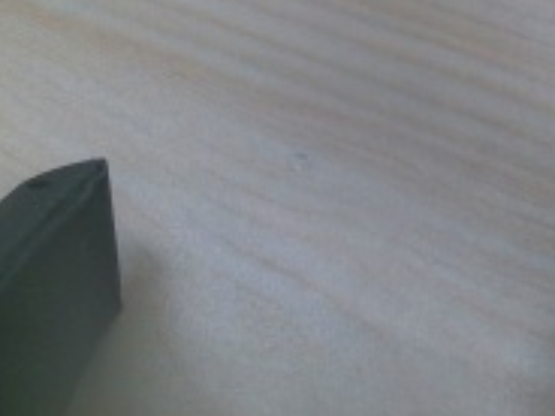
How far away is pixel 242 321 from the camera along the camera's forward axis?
102 millimetres

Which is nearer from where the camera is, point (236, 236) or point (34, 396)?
point (34, 396)

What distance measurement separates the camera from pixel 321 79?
0.119 meters

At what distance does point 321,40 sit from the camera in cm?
12.3

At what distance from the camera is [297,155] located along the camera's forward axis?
0.372 ft

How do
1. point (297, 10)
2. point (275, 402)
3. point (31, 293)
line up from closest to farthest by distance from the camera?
1. point (31, 293)
2. point (275, 402)
3. point (297, 10)

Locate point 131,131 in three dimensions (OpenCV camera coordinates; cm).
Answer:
(-2.6, -1.4, 11.7)

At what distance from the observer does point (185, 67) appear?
12.2 cm

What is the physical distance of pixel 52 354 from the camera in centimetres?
7.5

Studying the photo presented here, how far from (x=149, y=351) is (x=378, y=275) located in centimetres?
3.7

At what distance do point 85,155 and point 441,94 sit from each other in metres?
0.064

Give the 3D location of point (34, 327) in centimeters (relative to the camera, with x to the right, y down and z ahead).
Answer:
(-2.5, 1.2, 7.1)

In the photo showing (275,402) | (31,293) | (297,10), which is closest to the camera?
(31,293)

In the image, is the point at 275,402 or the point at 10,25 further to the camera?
the point at 10,25

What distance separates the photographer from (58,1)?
0.427ft

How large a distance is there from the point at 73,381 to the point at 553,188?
7.9cm

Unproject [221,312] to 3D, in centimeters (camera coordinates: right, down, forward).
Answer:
(-0.8, 1.6, 10.3)

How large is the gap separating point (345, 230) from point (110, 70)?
0.054m

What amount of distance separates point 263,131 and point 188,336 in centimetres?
3.7

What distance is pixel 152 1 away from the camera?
0.129m

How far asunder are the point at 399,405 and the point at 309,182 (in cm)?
3.8

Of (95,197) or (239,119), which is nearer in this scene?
(95,197)

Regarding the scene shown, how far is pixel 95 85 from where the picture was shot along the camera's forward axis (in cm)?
12.1
